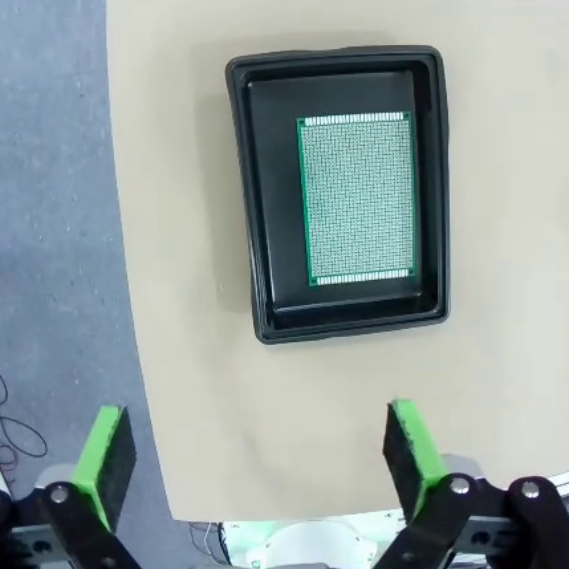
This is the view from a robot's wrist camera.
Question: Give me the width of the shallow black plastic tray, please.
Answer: about 13 centimeters

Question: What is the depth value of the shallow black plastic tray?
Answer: about 30 centimeters

